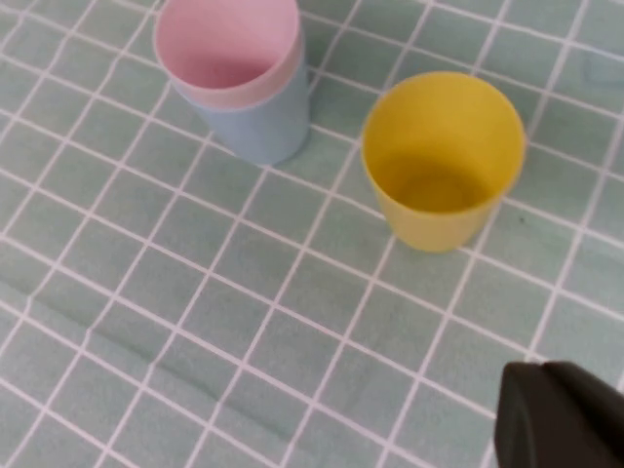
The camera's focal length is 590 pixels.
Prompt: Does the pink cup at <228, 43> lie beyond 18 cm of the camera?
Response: Yes

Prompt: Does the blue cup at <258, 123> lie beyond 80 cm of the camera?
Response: No

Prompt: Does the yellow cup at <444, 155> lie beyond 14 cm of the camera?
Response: Yes

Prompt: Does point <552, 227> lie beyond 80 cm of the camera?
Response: No

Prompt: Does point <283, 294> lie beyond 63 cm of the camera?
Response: No

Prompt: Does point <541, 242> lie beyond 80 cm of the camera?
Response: No

